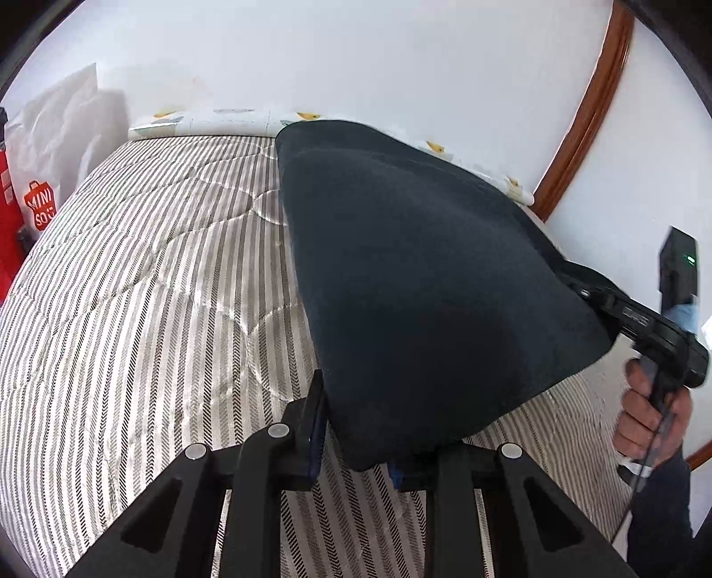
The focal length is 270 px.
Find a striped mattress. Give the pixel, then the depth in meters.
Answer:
(147, 311), 0.141 meters

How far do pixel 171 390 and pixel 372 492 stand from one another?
0.12 meters

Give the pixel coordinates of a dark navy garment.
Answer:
(423, 284)

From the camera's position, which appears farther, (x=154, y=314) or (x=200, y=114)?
(x=200, y=114)

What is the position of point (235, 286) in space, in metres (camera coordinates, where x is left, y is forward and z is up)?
(0.079, 0.172, 0.016)

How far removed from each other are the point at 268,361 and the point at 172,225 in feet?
0.51

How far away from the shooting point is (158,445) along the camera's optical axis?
9.8 centimetres

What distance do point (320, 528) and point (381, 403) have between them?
77 millimetres

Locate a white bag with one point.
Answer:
(58, 142)

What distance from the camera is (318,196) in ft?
0.50

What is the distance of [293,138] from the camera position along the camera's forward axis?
0.803 feet

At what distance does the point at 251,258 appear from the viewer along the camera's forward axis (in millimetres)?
191

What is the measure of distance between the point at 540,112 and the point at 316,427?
0.78 metres

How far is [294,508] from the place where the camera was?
4.02 inches

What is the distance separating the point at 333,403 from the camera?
0.10m

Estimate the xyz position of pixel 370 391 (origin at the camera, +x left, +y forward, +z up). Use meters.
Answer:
(-0.006, 0.090, -0.027)

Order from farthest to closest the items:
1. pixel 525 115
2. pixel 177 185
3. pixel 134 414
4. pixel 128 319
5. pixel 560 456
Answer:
pixel 525 115 → pixel 177 185 → pixel 560 456 → pixel 128 319 → pixel 134 414

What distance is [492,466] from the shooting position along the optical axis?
63mm

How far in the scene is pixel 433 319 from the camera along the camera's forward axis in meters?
0.10

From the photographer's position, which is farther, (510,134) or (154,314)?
(510,134)
